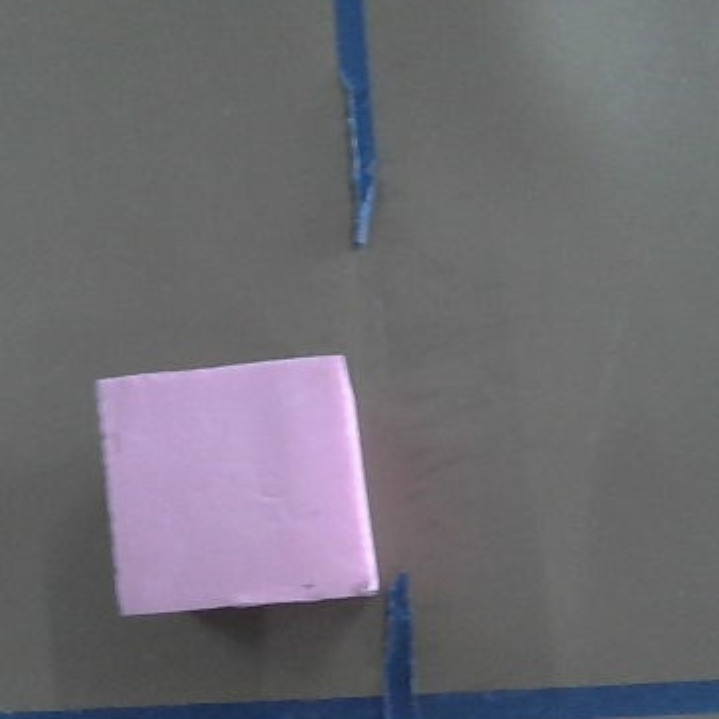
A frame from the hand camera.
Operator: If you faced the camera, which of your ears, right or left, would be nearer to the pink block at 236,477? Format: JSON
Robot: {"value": "right"}
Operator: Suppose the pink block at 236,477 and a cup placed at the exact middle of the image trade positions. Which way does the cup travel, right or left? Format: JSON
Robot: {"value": "left"}
